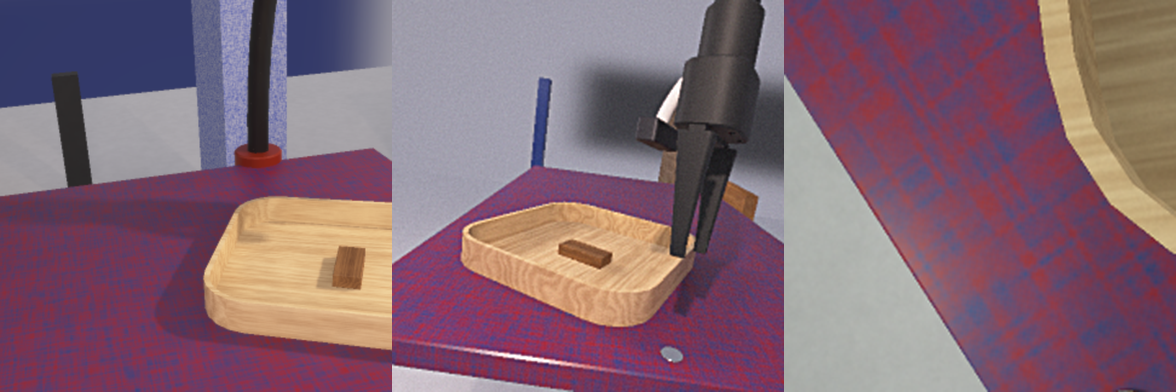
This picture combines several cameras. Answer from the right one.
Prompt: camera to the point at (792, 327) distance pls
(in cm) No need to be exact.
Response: 126 cm

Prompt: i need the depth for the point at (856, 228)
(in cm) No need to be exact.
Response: 122 cm

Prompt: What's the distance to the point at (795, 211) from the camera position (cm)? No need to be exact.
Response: 126 cm

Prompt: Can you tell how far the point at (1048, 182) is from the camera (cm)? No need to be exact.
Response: 20 cm

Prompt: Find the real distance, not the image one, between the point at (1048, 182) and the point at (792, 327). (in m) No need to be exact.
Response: 1.14 m

